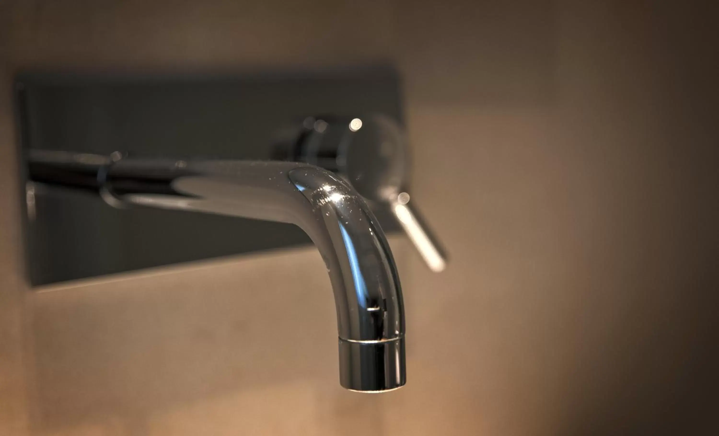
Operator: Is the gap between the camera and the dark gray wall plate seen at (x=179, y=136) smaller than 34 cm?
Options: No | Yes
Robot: No
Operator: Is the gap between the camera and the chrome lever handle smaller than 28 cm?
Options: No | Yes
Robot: No
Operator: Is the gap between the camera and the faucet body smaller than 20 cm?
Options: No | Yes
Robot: No
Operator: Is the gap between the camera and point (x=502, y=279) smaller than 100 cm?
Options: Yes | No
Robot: Yes
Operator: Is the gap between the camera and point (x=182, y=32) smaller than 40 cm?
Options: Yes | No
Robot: No
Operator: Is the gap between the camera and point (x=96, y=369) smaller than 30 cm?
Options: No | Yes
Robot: No
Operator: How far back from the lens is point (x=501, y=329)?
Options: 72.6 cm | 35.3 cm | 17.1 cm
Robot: 72.6 cm
